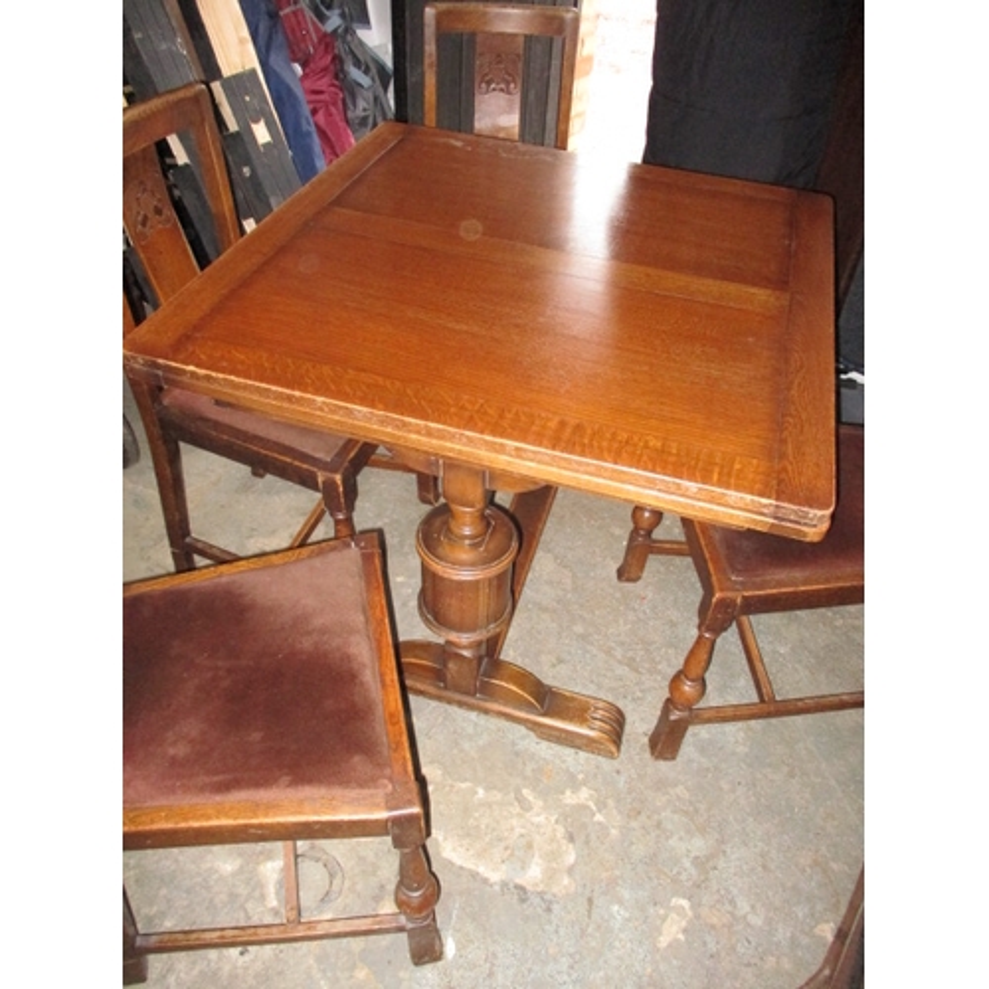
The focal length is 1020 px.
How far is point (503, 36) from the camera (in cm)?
184.2
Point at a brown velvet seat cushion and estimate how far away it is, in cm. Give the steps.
Location: (252, 687)
Opposite edges: (123, 732), (372, 645)
Apparent size = sqrt((372 - 123)^2 + (732 - 645)^2) = 264 px
Real size ≈ 32.5 cm
Depth = focal length * real size / apparent size = 1020 * 32.5 / 264 = 125.6 cm
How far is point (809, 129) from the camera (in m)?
2.144
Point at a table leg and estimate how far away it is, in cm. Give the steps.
Location: (485, 616)
Opposite edges: (444, 467), (540, 736)
Apparent size = sqrt((540 - 444)^2 + (736 - 467)^2) = 286 px
Real size ≈ 44.8 cm
Depth = focal length * real size / apparent size = 1020 * 44.8 / 286 = 159.8 cm
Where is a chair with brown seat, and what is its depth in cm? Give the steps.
Location: (167, 281)
Opposite edges: (143, 103), (293, 542)
Apparent size = sqrt((293 - 143)^2 + (542 - 103)^2) = 464 px
Real size ≈ 73.1 cm
Depth = focal length * real size / apparent size = 1020 * 73.1 / 464 = 160.7 cm
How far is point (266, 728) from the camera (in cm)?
122.5
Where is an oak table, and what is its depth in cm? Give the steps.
Location: (529, 360)
Opposite edges: (155, 313), (831, 408)
Apparent size = sqrt((831 - 155)^2 + (408 - 313)^2) = 683 px
Real size ≈ 88.4 cm
Depth = focal length * real size / apparent size = 1020 * 88.4 / 683 = 132.0 cm
